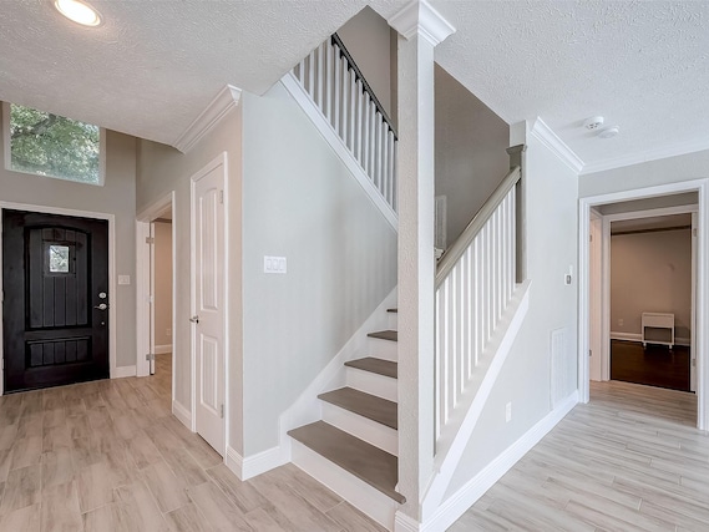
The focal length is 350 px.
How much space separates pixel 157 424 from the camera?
3.02m

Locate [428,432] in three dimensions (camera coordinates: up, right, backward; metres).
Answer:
(-0.77, 0.34, -1.60)

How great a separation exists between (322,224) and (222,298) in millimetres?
848

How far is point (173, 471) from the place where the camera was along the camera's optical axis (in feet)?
7.43

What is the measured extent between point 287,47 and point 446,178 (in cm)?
237

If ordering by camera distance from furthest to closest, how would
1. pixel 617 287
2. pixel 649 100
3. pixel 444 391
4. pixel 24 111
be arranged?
pixel 617 287, pixel 24 111, pixel 649 100, pixel 444 391

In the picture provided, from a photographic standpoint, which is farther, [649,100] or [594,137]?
[594,137]

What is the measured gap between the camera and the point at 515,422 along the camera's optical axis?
2.34 metres

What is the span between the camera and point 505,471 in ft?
7.20

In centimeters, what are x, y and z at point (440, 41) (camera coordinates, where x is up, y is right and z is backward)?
(105, 40, -162)

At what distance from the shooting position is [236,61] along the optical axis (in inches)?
73.9

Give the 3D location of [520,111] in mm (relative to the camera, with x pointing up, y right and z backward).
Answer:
(1066, 1149, -2379)

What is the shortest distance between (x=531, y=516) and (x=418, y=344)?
1175 millimetres

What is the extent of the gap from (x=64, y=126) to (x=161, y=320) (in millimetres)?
3065

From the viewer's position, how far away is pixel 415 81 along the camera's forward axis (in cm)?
155

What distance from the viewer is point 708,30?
1.56m

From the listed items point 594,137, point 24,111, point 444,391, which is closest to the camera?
point 444,391

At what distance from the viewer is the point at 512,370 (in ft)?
7.55

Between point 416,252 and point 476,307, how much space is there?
2.45 ft

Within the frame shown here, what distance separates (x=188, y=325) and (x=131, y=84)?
5.90ft

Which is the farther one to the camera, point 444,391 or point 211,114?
point 211,114

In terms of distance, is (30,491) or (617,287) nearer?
(30,491)

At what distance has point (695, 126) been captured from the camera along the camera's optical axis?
8.46 ft
